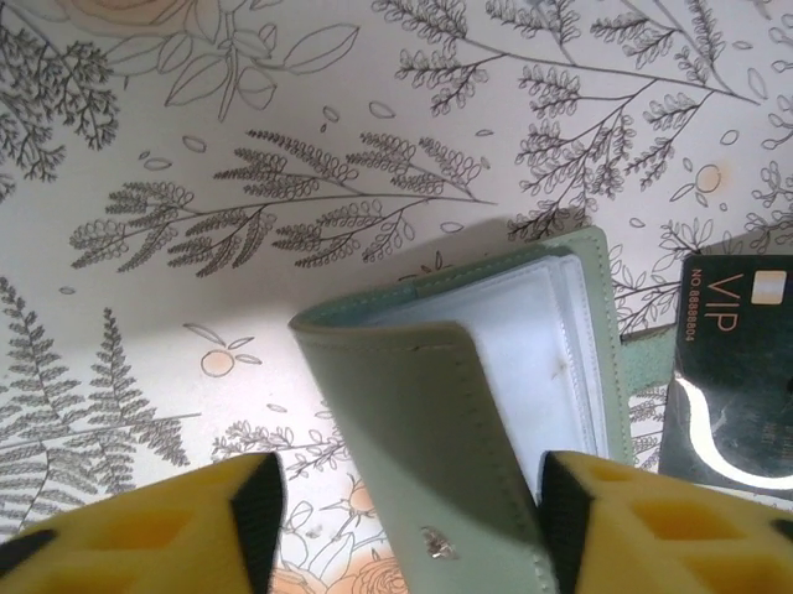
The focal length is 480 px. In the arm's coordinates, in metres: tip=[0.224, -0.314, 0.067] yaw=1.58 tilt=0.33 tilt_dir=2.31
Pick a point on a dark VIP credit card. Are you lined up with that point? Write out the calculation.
Dark VIP credit card: at (727, 421)
Going straight down, the gripper lands at: (398, 449)
Error right in the picture ≈ 0.122 m
Error up in the picture ≈ -0.026 m, after correcting for the viewing angle (in raw pixels, the point is above the landing spot)
Picture right, in the arm's axes = (cos(yaw), sin(yaw)) = (cos(1.58), sin(1.58)) = (-0.009, 1.000)
Picture up, in the arm's axes = (-sin(yaw), cos(yaw)) = (-1.000, -0.009)
Move = error right × picture right + error up × picture up = 0.122 × (-0.009, 1.000) + (-0.026) × (-1.000, -0.009) = (0.025, 0.122) m
Goal = tip + move = (0.224, -0.314) + (0.025, 0.122) = (0.249, -0.192) m
Distance to move = √(0.025² + 0.122²) = 0.125 m
Lined up (within 0.02 m)? 0.125 ≥ 0.02, so no
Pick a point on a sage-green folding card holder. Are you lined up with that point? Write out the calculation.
Sage-green folding card holder: at (452, 371)
Going straight down, the gripper lands at: (398, 449)
Error right in the picture ≈ 0.009 m
Error up in the picture ≈ 0.020 m
Picture right, in the arm's axes = (cos(yaw), sin(yaw)) = (cos(1.58), sin(1.58)) = (-0.009, 1.000)
Picture up, in the arm's axes = (-sin(yaw), cos(yaw)) = (-1.000, -0.009)
Move = error right × picture right + error up × picture up = 0.009 × (-0.009, 1.000) + 0.020 × (-1.000, -0.009) = (-0.020, 0.009) m
Goal = tip + move = (0.224, -0.314) + (-0.020, 0.009) = (0.204, -0.305) m
Distance to move = √((-0.020)² + 0.009²) = 0.022 m
Lined up (within 0.02 m)? 0.022 ≥ 0.02, so no
